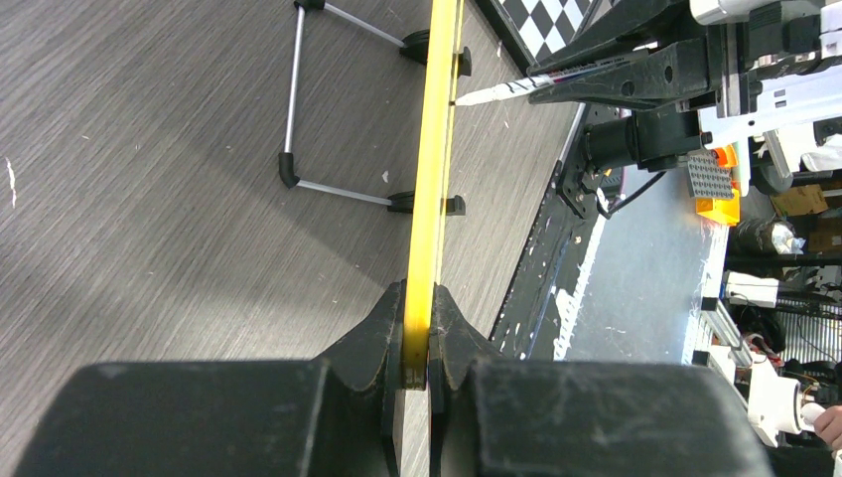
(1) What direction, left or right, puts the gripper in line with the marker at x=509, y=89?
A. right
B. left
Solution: A. right
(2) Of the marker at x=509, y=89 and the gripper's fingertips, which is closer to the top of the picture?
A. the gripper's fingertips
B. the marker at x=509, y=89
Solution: B. the marker at x=509, y=89
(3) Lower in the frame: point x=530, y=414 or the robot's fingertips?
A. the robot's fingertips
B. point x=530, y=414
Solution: B. point x=530, y=414
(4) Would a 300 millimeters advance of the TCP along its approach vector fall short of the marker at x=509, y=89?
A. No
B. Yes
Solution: A. No
